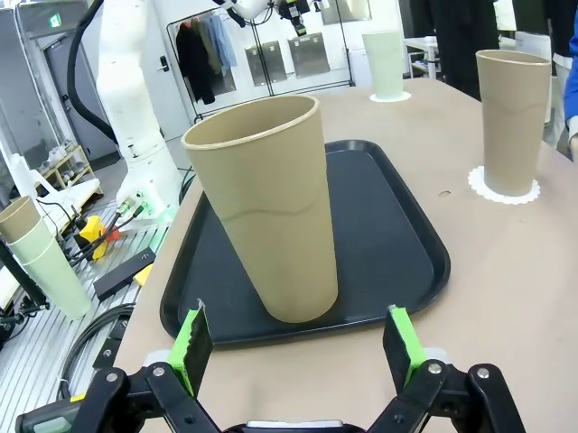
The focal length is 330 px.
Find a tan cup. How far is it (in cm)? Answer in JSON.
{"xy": [257, 152], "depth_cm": 16.3}
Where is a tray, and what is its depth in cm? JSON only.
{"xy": [392, 257], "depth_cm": 28.8}
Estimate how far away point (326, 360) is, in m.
0.224
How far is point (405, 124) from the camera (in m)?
0.548
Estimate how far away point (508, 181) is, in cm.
31.1
